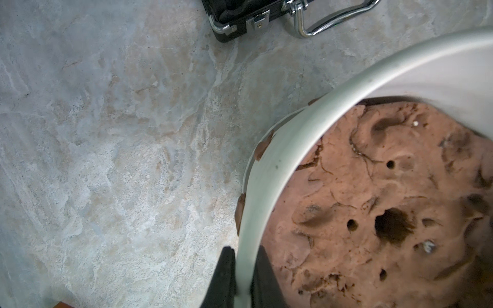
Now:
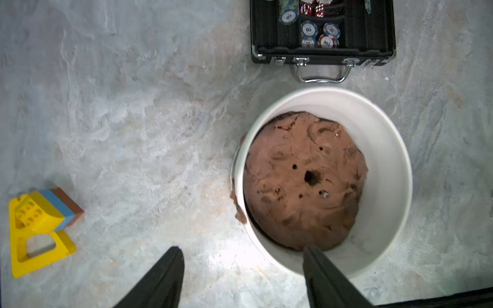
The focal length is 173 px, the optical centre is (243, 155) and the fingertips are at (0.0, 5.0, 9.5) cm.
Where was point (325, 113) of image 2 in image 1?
[376, 88]
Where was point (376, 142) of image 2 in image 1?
out of view
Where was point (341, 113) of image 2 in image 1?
[418, 80]
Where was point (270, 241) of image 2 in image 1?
out of view
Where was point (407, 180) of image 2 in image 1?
out of view
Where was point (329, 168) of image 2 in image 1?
[421, 195]
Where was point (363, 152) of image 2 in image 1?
[487, 134]
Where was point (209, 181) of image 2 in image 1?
[222, 236]
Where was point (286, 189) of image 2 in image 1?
[351, 275]
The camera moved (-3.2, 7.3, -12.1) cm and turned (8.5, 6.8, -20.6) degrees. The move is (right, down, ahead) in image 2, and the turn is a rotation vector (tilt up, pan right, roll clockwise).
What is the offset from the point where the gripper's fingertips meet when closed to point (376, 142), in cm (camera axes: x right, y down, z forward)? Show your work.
In image 1: out of view, so can't triangulate
Depth: about 22.7 cm
Right of the camera = (x - centre x) * depth / focal length = (376 - 243) * 22.7 / 173 = 17.5 cm
Down from the camera = (y - centre y) * depth / focal length = (142 - 155) * 22.7 / 173 = -1.7 cm
From the fingertips = (right, down, depth) - fingertips = (17.5, -1.7, 22.7) - (0.0, 5.0, 9.5) = (17.5, -6.7, 13.2) cm
Between the fingers? no
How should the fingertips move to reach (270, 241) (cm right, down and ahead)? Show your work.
In image 1: out of view, so can't triangulate
Depth: about 22.3 cm
Right of the camera: about 3.4 cm
Down from the camera: about 10.4 cm
From the fingertips = (right, down, depth) - fingertips = (3.4, 10.4, 22.3) - (0.0, 5.0, 9.5) = (3.4, 5.4, 12.8) cm
Between the fingers? no
